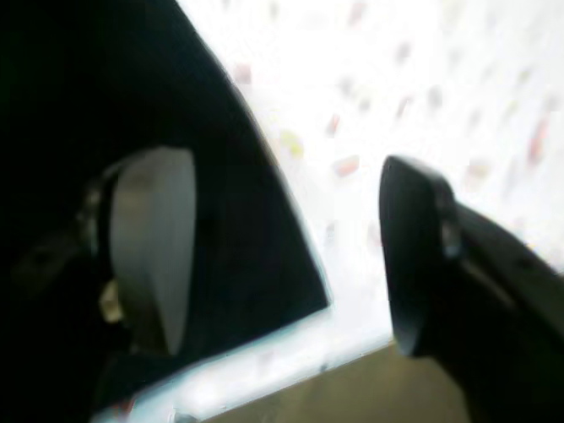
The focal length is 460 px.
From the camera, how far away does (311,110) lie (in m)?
0.199

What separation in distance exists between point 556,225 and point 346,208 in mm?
113

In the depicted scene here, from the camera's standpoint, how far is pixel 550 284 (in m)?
0.070

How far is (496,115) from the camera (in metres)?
0.218

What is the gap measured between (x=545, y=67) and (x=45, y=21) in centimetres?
21.8

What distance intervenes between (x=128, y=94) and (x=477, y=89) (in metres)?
0.154

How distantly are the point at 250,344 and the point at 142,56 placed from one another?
127 mm

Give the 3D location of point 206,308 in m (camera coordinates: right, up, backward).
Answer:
(-0.032, -0.042, -0.197)

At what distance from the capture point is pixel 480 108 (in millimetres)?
216

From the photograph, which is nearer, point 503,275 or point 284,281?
point 503,275

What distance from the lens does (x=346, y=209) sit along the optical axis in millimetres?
208

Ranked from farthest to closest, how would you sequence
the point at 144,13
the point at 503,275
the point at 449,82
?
1. the point at 449,82
2. the point at 144,13
3. the point at 503,275

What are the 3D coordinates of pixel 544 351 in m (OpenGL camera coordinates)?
(0.035, -0.019, -0.061)

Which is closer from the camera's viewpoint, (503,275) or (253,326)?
(503,275)

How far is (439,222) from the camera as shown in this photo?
0.083 meters

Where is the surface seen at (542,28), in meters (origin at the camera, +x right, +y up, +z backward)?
(0.121, 0.085, -0.217)

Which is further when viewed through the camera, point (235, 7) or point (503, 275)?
point (235, 7)

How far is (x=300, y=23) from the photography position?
0.634 feet

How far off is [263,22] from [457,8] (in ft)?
0.287

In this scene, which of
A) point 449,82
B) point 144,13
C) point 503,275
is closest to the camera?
point 503,275

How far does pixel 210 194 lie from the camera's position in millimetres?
193

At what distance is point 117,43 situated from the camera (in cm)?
17.8
